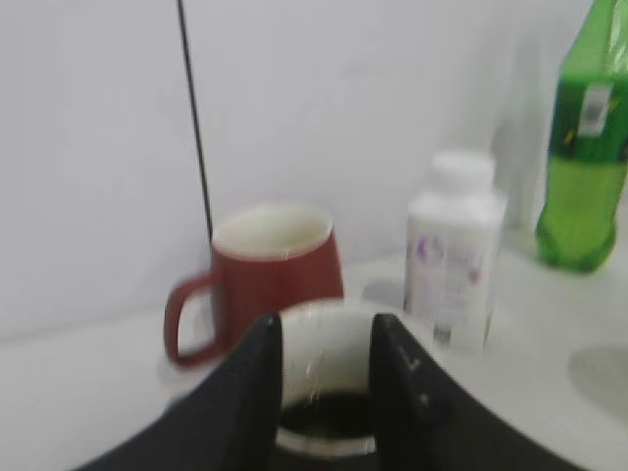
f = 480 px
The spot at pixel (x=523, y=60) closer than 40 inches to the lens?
Yes
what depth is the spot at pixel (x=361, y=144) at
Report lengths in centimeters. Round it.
41 centimeters or so.
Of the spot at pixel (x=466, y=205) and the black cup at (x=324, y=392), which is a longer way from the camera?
I'd go with the spot at pixel (x=466, y=205).
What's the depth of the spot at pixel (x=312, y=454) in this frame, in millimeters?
It's 151 millimeters away.
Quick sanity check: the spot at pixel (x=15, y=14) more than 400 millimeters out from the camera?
No
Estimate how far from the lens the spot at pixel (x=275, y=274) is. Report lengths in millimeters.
That's 283 millimeters.
